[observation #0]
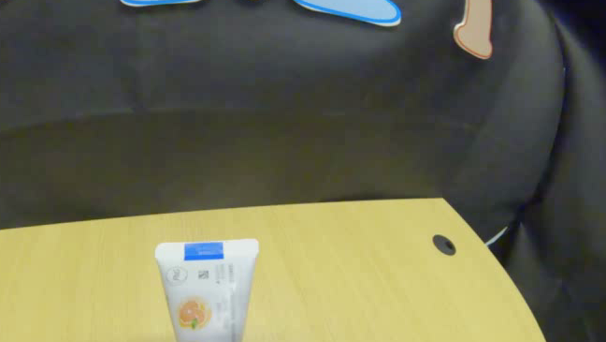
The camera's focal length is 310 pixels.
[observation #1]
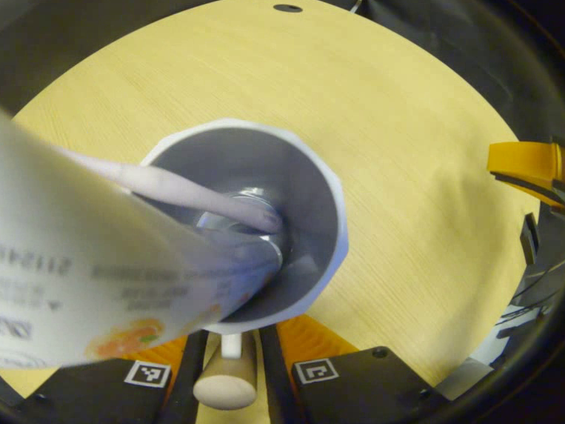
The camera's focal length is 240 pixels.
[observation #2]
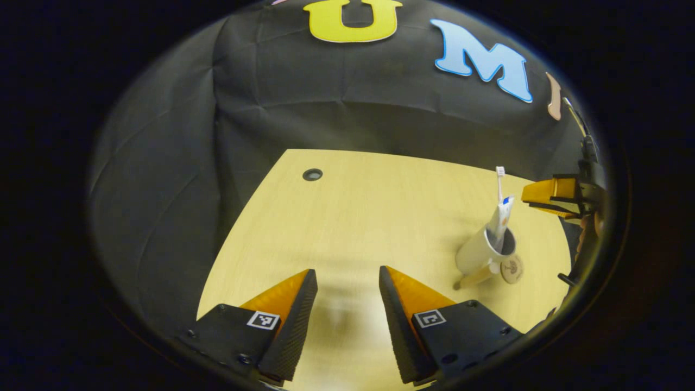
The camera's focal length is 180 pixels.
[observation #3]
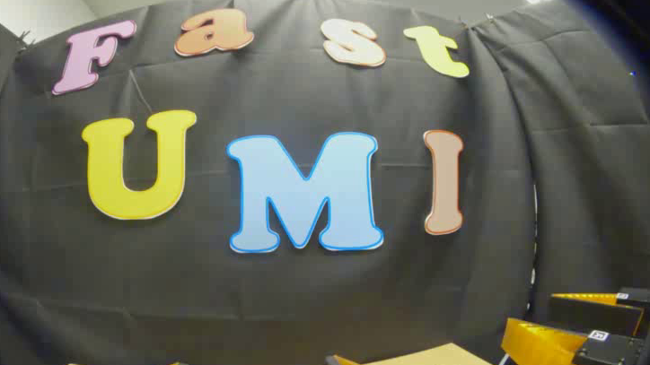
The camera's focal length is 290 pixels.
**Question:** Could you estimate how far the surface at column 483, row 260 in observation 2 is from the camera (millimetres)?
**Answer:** 203 mm

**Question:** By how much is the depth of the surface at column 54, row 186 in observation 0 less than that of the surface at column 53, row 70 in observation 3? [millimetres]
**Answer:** 270 mm

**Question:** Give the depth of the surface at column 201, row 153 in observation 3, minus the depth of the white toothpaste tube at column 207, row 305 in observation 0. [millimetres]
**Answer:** 618 mm

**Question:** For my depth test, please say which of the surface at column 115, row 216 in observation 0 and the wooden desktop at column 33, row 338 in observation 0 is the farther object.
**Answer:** The surface at column 115, row 216 in observation 0

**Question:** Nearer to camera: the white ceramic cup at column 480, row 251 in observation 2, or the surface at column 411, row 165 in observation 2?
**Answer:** The white ceramic cup at column 480, row 251 in observation 2

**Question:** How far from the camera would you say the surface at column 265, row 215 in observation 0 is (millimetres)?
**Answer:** 510 mm

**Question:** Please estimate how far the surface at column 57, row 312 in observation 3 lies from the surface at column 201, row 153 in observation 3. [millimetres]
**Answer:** 717 mm

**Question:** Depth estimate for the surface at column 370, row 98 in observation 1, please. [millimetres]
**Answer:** 245 mm

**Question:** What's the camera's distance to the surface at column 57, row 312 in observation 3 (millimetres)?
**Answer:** 467 mm

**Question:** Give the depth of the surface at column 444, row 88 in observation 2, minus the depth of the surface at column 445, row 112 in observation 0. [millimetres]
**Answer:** -199 mm

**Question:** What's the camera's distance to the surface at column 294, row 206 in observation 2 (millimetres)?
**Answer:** 393 mm

